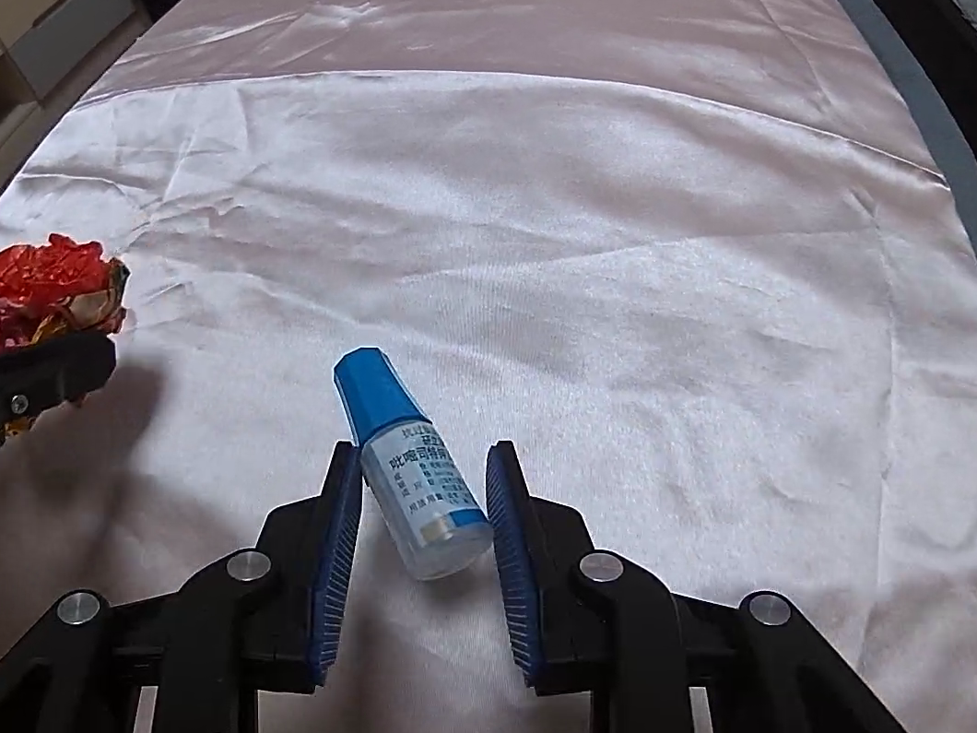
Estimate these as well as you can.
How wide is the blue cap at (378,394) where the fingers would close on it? approx. 1.5 centimetres
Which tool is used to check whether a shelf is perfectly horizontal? A spirit level
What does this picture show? A black gripper with its jaws on either side of a small labelled bottle lying on shiny pale fabric, with a crinkly object at the left edge.
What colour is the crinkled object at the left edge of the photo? It is mostly red.
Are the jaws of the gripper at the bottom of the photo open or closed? Open, with a gap between them
